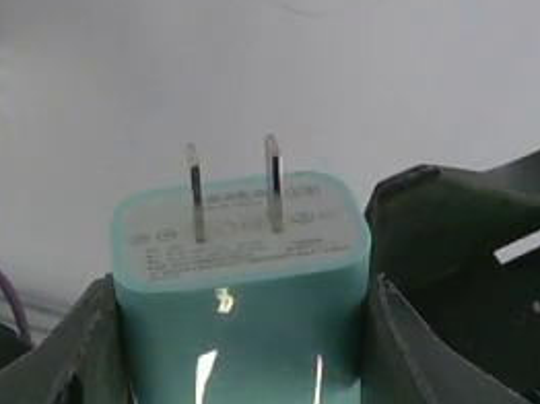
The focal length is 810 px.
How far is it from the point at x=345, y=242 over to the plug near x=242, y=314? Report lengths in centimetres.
About 2.0 cm
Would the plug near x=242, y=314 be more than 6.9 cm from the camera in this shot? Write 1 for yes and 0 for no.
1
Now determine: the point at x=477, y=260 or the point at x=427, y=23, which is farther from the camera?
The point at x=427, y=23
